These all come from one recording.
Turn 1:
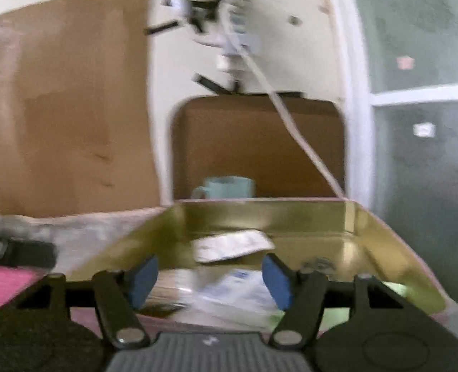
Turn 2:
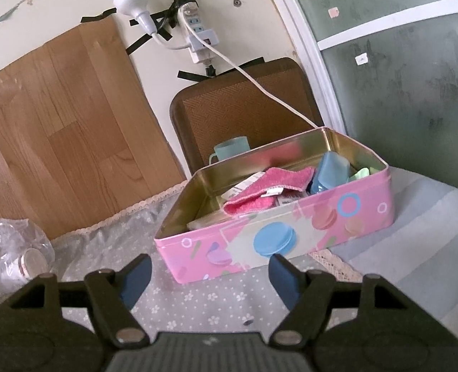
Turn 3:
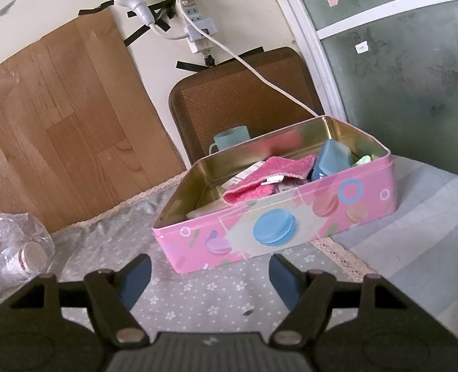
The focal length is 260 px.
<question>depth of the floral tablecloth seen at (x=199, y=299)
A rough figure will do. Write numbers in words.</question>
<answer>twenty-six centimetres</answer>
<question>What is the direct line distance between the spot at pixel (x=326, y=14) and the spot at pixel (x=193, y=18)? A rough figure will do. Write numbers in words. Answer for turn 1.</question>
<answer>thirty-one centimetres</answer>
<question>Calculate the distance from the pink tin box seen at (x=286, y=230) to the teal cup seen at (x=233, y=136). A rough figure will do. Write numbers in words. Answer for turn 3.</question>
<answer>thirty-four centimetres</answer>
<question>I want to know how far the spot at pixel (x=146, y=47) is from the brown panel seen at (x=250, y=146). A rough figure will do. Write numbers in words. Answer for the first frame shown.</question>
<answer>twenty-eight centimetres</answer>
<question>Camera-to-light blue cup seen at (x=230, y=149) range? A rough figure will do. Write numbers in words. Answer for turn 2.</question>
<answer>fifty-nine centimetres</answer>
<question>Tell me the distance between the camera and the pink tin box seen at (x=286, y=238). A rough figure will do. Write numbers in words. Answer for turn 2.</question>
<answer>twenty-eight centimetres</answer>
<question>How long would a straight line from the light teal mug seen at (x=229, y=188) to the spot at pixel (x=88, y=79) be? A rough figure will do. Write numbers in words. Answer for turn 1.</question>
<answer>thirty-five centimetres</answer>
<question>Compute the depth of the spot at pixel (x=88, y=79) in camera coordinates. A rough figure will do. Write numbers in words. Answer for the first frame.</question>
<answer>forty-four centimetres</answer>
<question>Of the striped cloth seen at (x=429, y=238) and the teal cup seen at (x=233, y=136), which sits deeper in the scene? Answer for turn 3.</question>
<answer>the teal cup</answer>
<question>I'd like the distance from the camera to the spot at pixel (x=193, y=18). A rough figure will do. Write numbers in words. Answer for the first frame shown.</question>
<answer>forty-five centimetres</answer>
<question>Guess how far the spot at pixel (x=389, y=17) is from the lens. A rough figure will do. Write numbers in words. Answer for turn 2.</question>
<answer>thirty-two centimetres</answer>
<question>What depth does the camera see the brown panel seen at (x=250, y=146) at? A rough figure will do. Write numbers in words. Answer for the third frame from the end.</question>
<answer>fifty centimetres</answer>
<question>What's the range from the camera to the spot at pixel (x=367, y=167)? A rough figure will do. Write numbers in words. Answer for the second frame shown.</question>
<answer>thirty-six centimetres</answer>
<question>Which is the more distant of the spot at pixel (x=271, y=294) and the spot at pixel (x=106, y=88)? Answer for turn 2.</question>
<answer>the spot at pixel (x=106, y=88)</answer>
